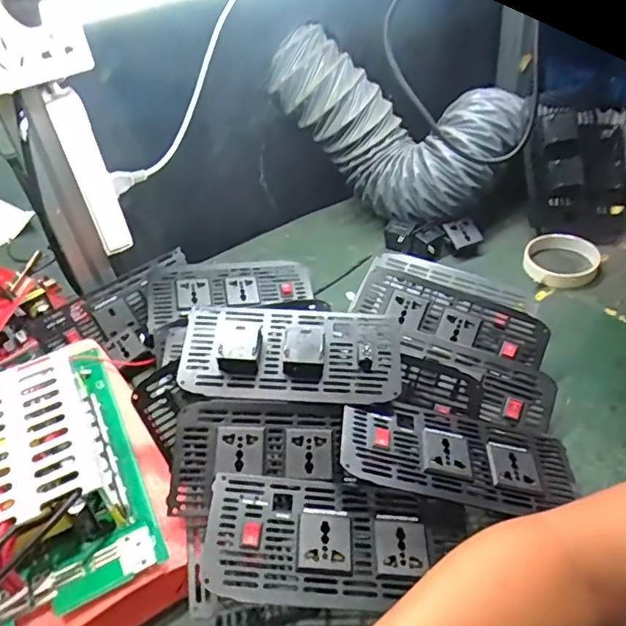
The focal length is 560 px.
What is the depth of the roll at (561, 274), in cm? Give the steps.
Edges: (522, 260), (601, 260)
Actual size ≈ 9.6 cm
Size in pixels = 601 − 522 = 79 px
Distance from the camera = focal length × actual size ÷ size in pixels = 560 × 9.6 ÷ 79 = 68.1 cm
